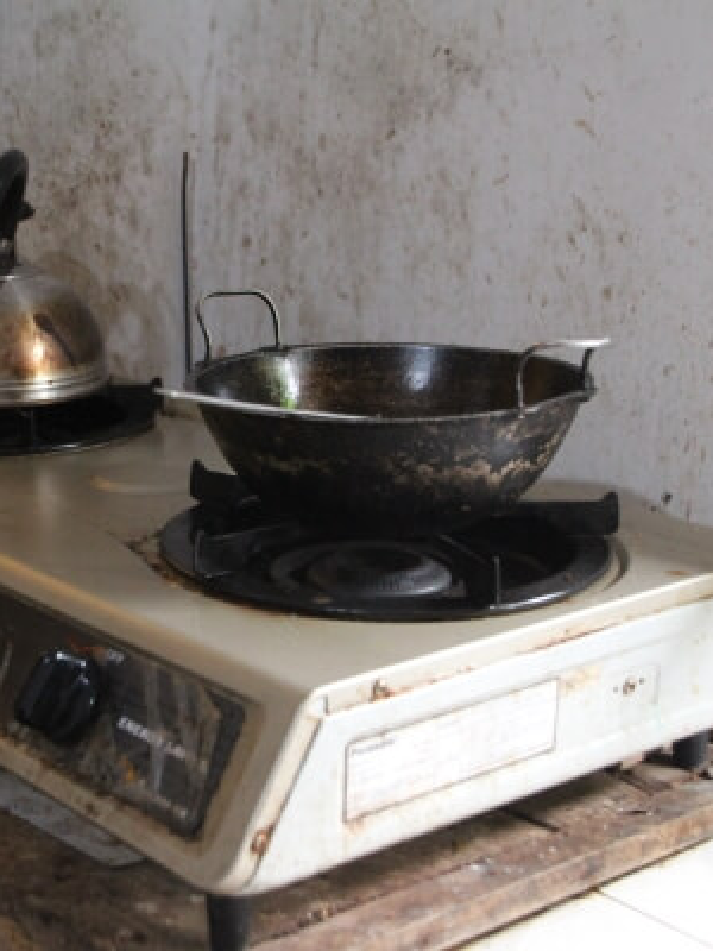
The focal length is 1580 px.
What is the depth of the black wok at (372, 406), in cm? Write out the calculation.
Edge pixels: (187, 385), (563, 441)
Actual size: about 23.2 cm
Size in pixels = sqrt((563 - 187)^2 + (441 - 385)^2) = 380 px
Distance from the camera = focal length * actual size / size in pixels = 1580 * 23.2 / 380 = 96.5 cm
